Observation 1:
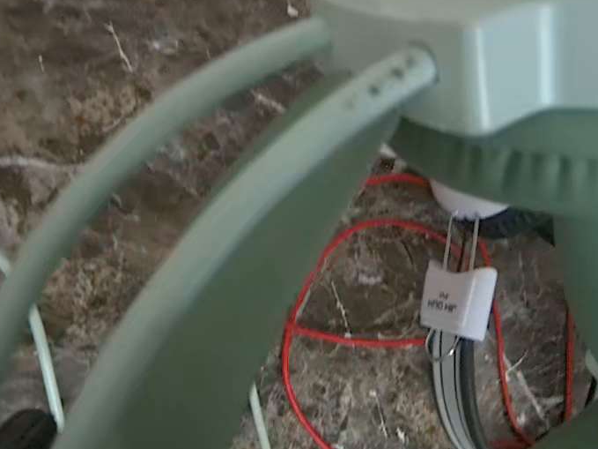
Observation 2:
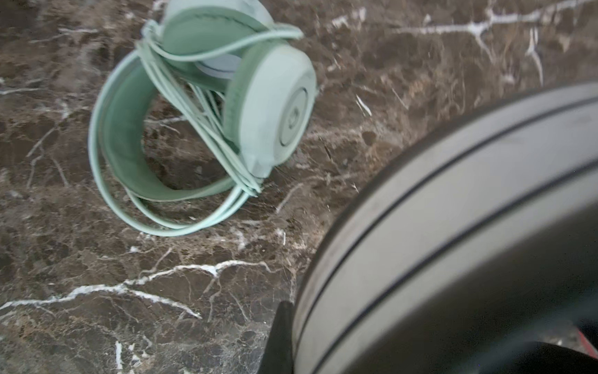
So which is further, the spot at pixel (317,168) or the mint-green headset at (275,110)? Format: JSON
{"estimate": "spot at pixel (317,168)"}
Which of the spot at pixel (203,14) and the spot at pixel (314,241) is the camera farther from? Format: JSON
{"estimate": "spot at pixel (314,241)"}
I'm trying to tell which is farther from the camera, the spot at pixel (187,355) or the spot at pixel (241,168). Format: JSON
{"estimate": "spot at pixel (187,355)"}
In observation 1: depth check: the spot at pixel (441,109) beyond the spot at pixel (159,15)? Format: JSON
{"estimate": false}
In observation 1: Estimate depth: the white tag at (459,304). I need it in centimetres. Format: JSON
{"estimate_cm": 31.2}
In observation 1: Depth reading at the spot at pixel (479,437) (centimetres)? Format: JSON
{"estimate_cm": 32.0}
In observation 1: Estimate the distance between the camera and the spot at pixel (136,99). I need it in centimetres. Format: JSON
{"estimate_cm": 29.8}
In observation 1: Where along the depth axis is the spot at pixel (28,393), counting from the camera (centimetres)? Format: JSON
{"estimate_cm": 27.0}
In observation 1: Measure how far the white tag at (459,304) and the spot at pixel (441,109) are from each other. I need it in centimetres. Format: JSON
{"estimate_cm": 24.6}
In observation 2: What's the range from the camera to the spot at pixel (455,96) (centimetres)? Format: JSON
{"estimate_cm": 26.5}
